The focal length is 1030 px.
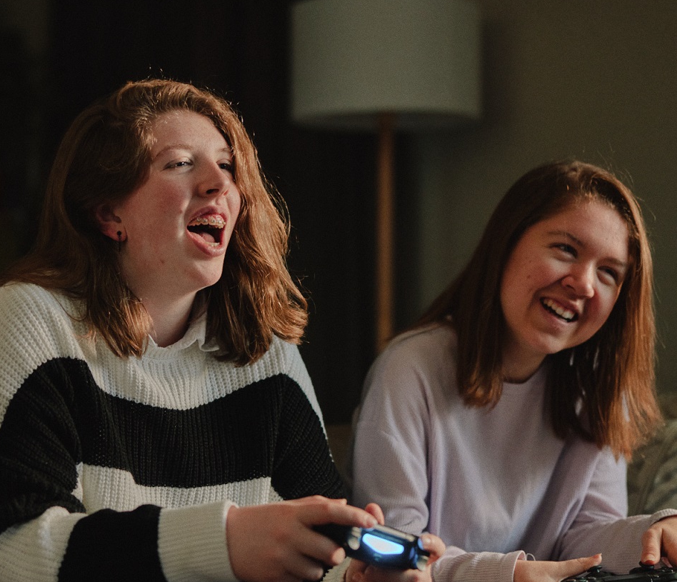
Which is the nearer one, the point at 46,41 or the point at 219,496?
the point at 219,496

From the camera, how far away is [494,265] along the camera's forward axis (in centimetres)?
152

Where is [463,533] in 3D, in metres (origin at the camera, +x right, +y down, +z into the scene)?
(0.18, 0.35, 1.47)

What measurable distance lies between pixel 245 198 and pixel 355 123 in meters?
1.66

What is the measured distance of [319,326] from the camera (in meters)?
3.36

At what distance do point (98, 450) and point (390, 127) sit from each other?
1.85 metres

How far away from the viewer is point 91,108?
53.5 inches

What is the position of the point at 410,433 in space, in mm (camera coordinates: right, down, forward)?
(101, 202, 1458)

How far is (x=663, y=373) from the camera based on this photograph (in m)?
2.42

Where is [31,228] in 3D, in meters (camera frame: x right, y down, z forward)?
(-1.18, -0.24, 3.97)

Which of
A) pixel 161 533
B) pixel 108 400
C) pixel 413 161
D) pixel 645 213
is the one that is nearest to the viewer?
pixel 161 533

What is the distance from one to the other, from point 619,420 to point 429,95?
138cm

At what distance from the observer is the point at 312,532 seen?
985mm

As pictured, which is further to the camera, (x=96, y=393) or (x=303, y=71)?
(x=303, y=71)

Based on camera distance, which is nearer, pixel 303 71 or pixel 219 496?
pixel 219 496

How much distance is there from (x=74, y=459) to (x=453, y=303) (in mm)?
669

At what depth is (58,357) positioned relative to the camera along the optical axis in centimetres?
117

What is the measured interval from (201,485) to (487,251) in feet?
1.85

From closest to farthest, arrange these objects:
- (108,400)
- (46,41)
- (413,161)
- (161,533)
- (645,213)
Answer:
(161,533)
(108,400)
(645,213)
(413,161)
(46,41)

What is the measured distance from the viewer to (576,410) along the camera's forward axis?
5.18ft

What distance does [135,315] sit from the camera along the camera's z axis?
1.27 metres

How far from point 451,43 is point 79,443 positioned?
1.86m

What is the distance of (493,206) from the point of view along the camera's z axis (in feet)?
9.59
